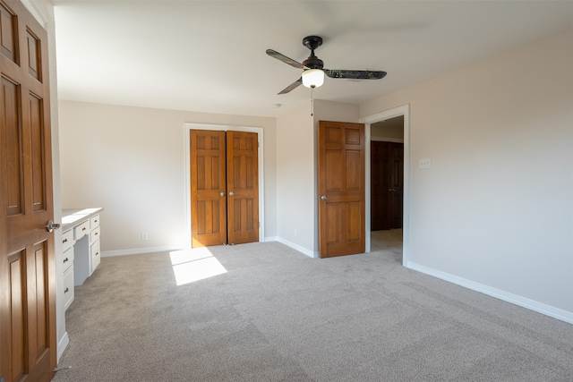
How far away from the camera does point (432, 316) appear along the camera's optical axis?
2.53m

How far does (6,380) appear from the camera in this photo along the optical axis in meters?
1.32

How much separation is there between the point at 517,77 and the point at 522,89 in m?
0.12

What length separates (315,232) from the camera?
4523mm

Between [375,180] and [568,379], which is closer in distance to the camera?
[568,379]

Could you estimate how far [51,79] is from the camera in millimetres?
1965

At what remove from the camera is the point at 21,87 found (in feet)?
4.91

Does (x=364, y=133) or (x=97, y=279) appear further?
(x=364, y=133)

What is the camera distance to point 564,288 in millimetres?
2459

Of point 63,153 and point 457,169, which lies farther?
point 63,153

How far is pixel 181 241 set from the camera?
16.8 ft

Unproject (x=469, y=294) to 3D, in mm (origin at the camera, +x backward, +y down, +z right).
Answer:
(-3000, 1075, 1895)

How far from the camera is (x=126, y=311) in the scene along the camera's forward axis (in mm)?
2666

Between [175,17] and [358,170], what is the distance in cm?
332

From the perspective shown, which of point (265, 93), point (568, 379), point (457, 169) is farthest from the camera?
point (265, 93)

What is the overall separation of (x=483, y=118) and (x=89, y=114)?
5.35 m

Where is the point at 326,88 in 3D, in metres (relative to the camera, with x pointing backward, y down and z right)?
(-3.88, -1.38, 0.53)

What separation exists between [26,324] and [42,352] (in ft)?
0.98

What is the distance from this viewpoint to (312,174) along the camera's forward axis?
178 inches

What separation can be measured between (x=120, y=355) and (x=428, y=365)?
2.06 metres

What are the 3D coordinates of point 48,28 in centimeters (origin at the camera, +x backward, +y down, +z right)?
(-193, -109, -159)

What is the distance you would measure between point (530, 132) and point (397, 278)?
2016 millimetres

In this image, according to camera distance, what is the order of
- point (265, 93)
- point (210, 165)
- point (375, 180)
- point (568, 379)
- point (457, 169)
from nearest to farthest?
point (568, 379), point (457, 169), point (265, 93), point (210, 165), point (375, 180)
